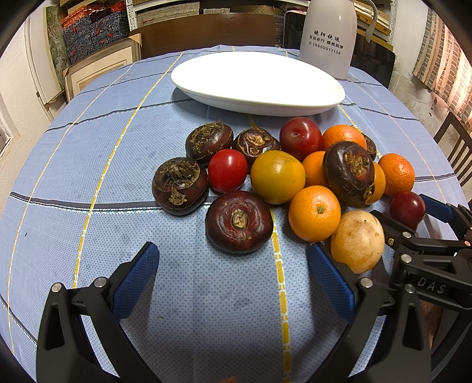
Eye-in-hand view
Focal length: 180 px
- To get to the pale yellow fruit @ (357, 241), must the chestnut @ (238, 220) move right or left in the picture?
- right
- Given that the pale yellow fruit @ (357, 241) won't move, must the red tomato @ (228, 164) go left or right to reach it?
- right
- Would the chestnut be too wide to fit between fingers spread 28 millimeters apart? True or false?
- true
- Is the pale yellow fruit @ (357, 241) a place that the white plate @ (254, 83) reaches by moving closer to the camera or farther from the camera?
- closer
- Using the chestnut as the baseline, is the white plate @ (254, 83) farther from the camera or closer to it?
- farther
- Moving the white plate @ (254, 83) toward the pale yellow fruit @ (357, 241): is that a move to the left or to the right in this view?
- right
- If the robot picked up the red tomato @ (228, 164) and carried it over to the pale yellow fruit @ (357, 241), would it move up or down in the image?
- down
